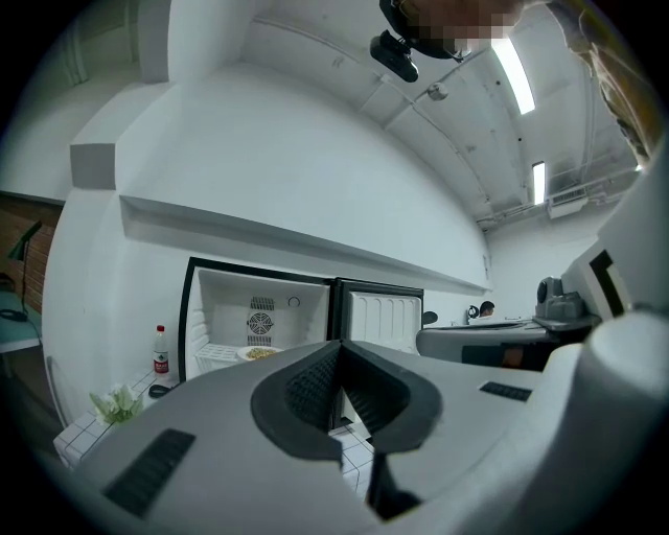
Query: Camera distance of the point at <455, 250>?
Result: Roughly 167 cm from the viewpoint.
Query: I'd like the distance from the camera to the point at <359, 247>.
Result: Looks like 86 cm.
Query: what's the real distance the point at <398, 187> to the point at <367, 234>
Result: Around 67 cm.
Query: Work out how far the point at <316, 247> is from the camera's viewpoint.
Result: I'd say 86 cm.
